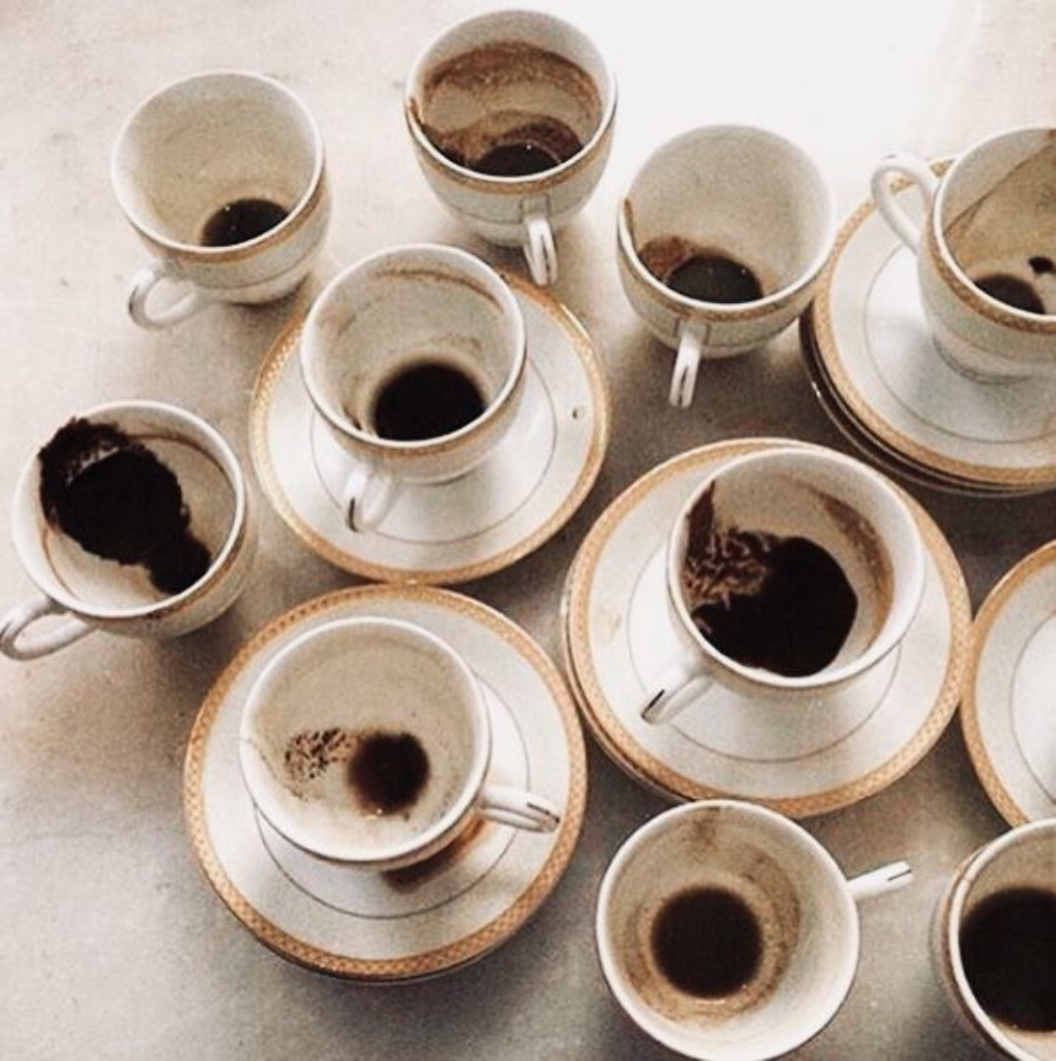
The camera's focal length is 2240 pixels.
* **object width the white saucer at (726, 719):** 11.3 cm.
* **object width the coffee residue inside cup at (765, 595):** 5.5 cm.
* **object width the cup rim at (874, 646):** 7.0 cm.
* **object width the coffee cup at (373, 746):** 7.0 cm.
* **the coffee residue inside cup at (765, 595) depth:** 65.8 cm.
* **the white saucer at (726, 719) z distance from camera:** 64.4 cm.
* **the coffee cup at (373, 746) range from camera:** 65.6 cm.
